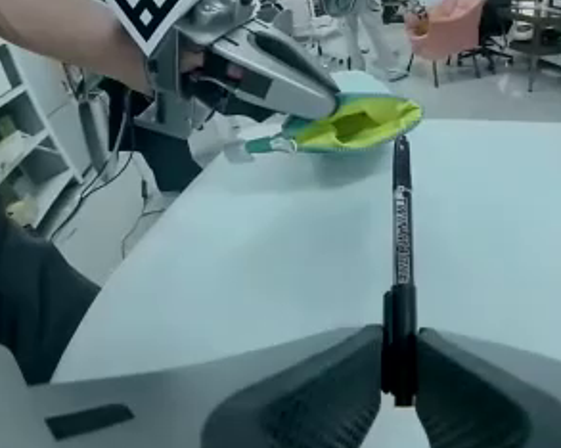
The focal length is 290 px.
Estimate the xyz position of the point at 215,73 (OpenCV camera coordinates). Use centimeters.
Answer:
(-5.0, -10.0, 19.5)

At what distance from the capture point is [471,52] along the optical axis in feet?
7.07

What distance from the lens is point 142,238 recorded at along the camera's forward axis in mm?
348

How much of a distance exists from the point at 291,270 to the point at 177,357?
4.27 inches

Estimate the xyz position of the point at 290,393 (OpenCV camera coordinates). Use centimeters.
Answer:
(0.0, 4.1, 6.9)

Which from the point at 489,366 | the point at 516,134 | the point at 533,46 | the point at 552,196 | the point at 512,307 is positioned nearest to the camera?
the point at 489,366

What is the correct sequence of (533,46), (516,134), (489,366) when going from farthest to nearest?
(533,46) → (516,134) → (489,366)

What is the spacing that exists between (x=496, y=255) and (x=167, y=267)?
293 millimetres

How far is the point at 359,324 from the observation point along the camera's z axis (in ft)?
0.61

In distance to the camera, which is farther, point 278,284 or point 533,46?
point 533,46

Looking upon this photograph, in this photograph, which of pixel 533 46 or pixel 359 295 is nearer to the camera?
pixel 359 295

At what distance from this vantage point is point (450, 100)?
1.87 metres

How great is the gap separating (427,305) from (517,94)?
8.323 feet

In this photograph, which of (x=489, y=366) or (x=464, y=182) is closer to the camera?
(x=489, y=366)

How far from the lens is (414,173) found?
271 millimetres

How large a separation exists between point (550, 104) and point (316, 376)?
255.9cm

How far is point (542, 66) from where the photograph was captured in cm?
187.2

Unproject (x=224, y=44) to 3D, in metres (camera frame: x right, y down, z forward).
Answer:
(-0.044, -0.116, 0.184)

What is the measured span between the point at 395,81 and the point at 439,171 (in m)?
2.66

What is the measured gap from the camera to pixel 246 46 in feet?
0.62

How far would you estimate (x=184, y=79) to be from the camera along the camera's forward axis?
20.5 cm

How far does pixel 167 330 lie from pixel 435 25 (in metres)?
2.62

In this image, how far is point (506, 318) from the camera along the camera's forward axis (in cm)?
14.3
